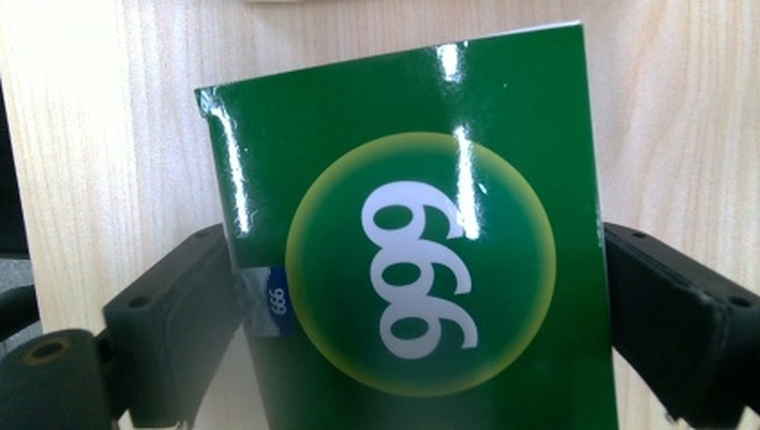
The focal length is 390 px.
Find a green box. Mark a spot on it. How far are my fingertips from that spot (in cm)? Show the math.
Where the fingertips would meet: pixel (410, 237), depth ≈ 11.2 cm
Green box: pixel (407, 171), depth ≈ 7.7 cm
Forward = object depth − fingertip depth = 7.7 − 11.2 = -3.5 cm
Right of the fingertips ≈ -0.3 cm
Down from the fingertips ≈ -1.5 cm
Straight-line distance = √(forward² + right² + down²) = √((-3.5)² + (-0.3)² + (-1.5)²) = 3.8 cm
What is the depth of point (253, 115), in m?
0.08
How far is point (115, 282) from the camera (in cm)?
16.9
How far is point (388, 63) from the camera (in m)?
0.07
